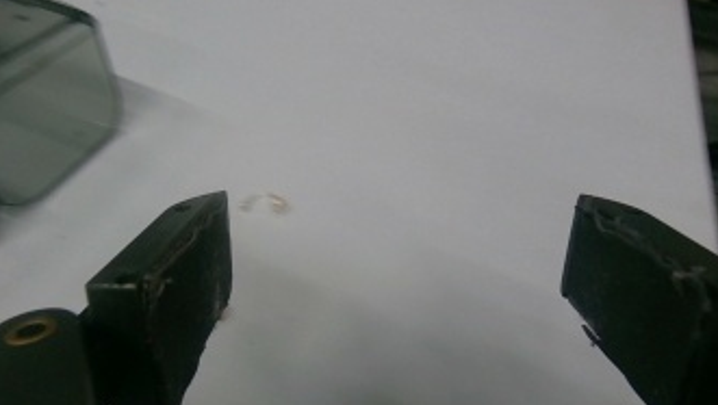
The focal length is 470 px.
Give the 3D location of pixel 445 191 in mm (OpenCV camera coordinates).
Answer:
(35, -4, 191)

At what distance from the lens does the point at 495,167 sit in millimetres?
204

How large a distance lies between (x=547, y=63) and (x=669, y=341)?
0.222 m

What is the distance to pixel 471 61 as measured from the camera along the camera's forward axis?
255mm

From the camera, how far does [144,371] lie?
6.8 cm

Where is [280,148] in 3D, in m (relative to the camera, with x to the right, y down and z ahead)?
(-0.033, -0.023, 0.197)

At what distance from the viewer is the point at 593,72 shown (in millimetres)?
261

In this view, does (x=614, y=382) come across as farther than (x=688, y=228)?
No

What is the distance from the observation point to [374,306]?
15.5 centimetres

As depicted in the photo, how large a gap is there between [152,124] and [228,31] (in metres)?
0.081

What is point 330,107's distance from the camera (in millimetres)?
218

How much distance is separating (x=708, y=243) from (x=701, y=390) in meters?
0.149

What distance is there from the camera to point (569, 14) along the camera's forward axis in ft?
0.993

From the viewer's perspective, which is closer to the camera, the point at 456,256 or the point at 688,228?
the point at 456,256

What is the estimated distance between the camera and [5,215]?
16.2 cm

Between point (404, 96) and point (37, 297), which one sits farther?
point (404, 96)

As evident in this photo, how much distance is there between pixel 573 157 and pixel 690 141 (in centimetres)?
6.7
